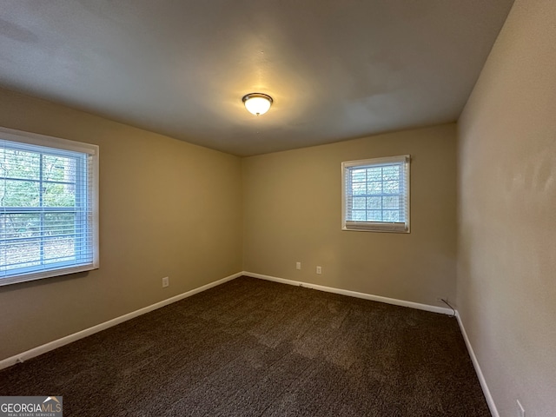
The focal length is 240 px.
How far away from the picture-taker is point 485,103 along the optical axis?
1.78 meters

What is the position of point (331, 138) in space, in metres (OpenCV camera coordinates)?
(0.80, -1.05, 3.58)

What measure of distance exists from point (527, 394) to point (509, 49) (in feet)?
5.81

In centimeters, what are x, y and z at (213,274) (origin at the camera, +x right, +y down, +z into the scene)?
(-113, 116, 417)

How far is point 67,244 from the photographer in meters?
2.46

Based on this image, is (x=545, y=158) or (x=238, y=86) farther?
(x=238, y=86)

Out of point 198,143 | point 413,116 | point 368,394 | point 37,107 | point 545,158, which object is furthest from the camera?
point 198,143

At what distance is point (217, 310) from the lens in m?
3.19

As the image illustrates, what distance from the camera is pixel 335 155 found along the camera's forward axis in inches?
149

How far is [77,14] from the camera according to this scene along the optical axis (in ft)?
4.20

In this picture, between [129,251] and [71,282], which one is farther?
[129,251]

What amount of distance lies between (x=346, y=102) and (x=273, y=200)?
2.39 metres

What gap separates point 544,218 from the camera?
3.30 ft

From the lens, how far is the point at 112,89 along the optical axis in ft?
6.77

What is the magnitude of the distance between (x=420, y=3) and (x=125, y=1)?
4.91ft

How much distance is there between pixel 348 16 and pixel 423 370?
8.62 ft

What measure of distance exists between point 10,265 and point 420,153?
4533 millimetres

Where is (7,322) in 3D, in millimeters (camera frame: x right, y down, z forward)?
(-2357, 995, 2076)

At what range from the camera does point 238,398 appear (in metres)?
1.72

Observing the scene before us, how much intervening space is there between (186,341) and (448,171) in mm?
3622

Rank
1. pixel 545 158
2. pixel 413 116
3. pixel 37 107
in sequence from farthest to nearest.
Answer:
pixel 413 116, pixel 37 107, pixel 545 158

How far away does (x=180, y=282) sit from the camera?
3.60 metres
